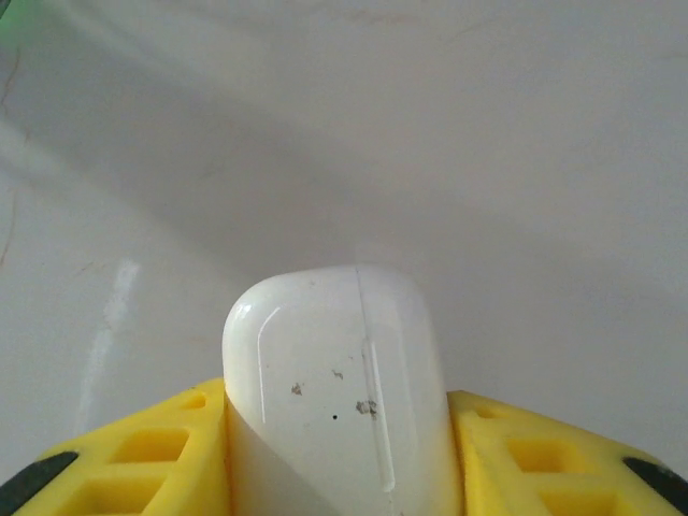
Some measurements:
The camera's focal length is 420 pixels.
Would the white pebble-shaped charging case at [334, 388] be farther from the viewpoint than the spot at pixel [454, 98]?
no
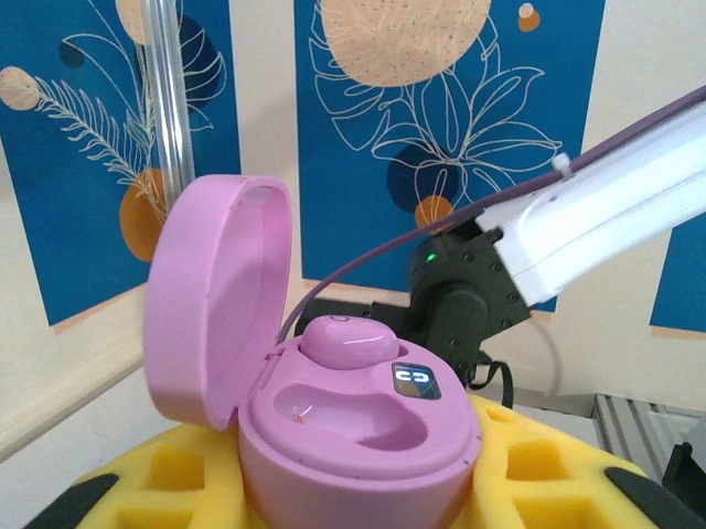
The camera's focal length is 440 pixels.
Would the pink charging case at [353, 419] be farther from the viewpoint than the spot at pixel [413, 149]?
no
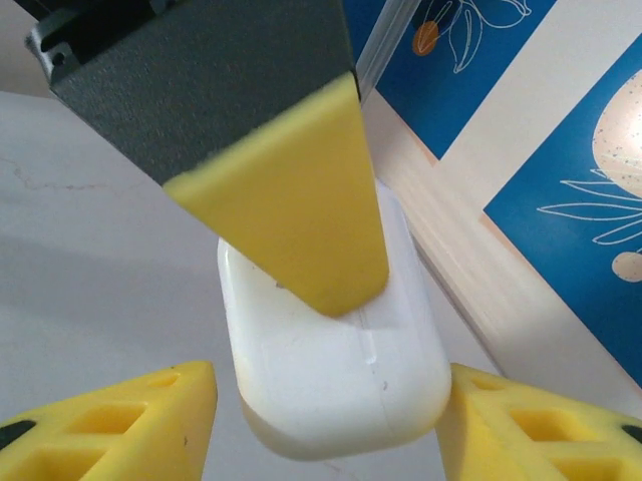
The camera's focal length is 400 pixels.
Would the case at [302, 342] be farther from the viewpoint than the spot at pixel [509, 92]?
no
